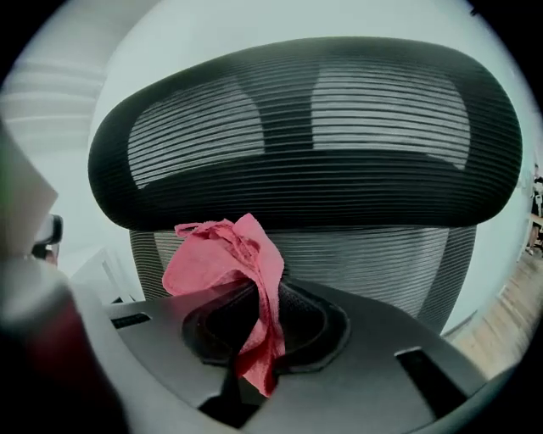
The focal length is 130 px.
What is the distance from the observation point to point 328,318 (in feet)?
0.161

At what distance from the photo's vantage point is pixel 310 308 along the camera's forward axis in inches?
2.48

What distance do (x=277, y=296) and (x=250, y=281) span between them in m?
0.024

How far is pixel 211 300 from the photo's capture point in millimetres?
62

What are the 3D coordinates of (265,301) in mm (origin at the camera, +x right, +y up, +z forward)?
(-5, -69, 91)

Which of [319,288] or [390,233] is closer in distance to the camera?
[319,288]

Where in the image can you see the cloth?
(230, 264)

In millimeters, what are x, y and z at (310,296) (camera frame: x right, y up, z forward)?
(24, -49, 68)

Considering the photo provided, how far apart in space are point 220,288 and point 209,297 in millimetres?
15

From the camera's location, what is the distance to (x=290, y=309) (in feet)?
0.262

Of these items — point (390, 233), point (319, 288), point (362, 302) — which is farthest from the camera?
point (390, 233)

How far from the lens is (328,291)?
0.236ft

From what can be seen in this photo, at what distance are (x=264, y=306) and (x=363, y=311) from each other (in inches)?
2.89

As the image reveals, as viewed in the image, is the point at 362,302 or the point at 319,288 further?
the point at 319,288

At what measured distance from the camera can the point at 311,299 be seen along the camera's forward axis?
65mm

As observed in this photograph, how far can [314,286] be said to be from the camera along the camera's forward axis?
8.0 cm

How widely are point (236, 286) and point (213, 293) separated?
1.8 cm

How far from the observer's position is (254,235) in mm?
94
